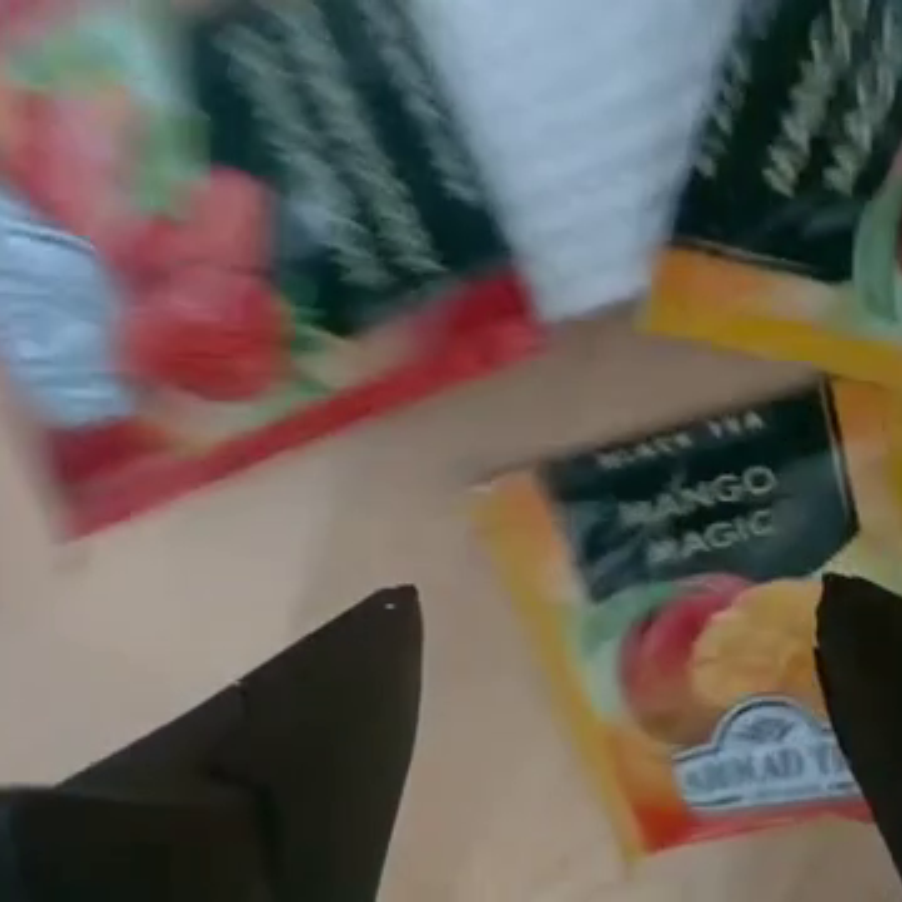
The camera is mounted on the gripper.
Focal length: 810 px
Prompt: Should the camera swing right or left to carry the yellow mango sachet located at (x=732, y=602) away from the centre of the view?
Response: left

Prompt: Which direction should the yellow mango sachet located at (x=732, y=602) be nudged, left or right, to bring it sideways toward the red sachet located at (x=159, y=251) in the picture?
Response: left

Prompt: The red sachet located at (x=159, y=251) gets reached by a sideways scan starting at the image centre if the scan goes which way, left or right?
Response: left

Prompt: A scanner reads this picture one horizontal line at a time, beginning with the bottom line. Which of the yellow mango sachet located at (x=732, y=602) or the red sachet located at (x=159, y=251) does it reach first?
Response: the yellow mango sachet

